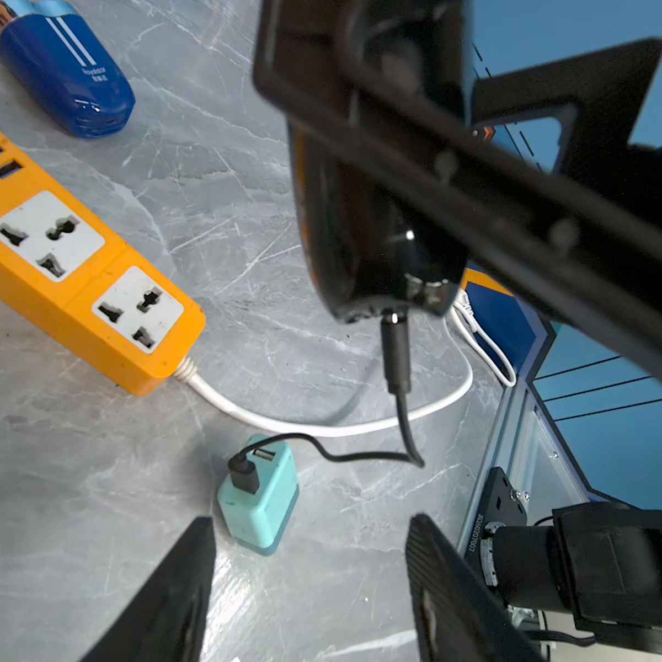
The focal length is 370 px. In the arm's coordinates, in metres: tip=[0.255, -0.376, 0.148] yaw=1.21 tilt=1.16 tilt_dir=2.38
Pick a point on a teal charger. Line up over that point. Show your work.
Teal charger: pixel (257, 497)
Where the gripper would land: (133, 549)
Gap right in the image ≈ 0.045 m
Gap up in the image ≈ 0.022 m
Image right, in the arm's axes = (cos(yaw), sin(yaw)) = (cos(1.21), sin(1.21)) = (0.353, 0.936)
Image up, in the arm's axes = (-sin(yaw), cos(yaw)) = (-0.936, 0.353)
Move = gap right · image right + gap up · image up = 0.045 · (0.353, 0.936) + 0.022 · (-0.936, 0.353) = (-0.005, 0.050) m
Target = tip + move = (0.255, -0.376) + (-0.005, 0.050) = (0.250, -0.326) m
Distance to move = √((-0.005)² + 0.050²) = 0.050 m
Lined up before moving (within 0.02 m)? 0.050 ≥ 0.02, so no
